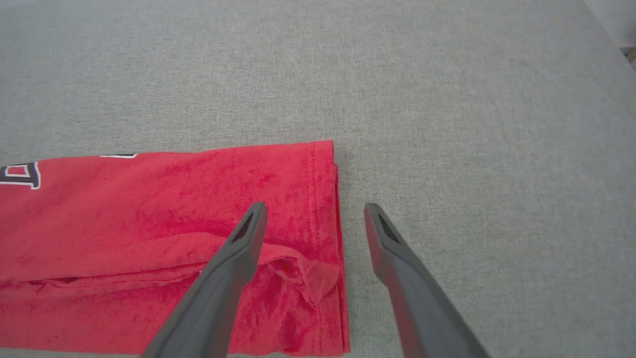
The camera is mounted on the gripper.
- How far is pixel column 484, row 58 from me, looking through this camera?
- 20 centimeters
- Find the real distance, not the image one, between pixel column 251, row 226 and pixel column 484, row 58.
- 23 centimeters
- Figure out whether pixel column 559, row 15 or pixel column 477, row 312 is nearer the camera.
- pixel column 477, row 312
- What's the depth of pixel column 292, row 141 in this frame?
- 18 centimeters
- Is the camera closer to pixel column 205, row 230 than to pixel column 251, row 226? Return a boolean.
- false
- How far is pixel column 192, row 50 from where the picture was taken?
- 23 centimeters
